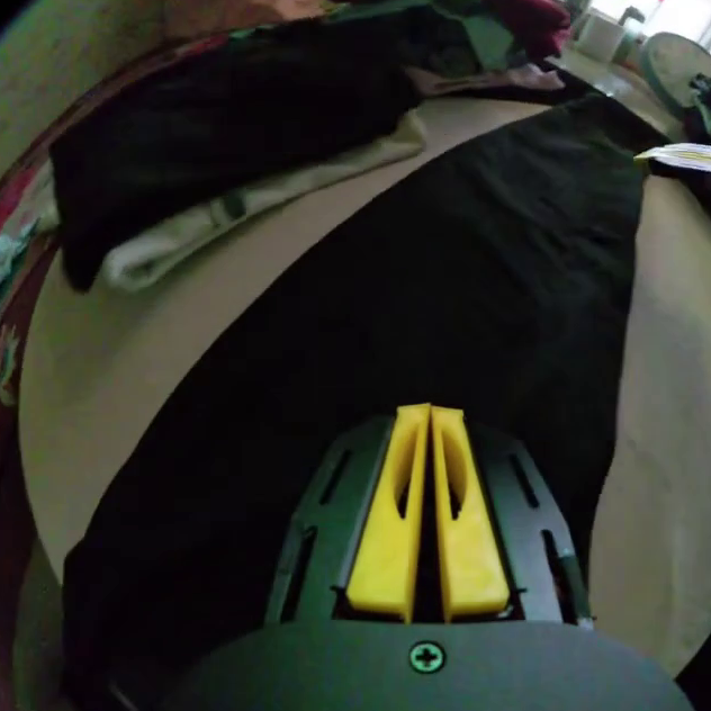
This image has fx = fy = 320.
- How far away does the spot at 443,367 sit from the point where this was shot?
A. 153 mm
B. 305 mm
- B
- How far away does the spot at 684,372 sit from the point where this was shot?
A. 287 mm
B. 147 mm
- A
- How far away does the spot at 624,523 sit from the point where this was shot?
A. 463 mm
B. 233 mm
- B
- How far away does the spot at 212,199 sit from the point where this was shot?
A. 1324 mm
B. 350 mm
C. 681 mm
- B
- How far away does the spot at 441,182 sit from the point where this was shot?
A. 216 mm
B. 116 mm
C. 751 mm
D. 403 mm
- D
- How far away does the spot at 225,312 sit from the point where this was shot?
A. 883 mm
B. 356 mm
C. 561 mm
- B
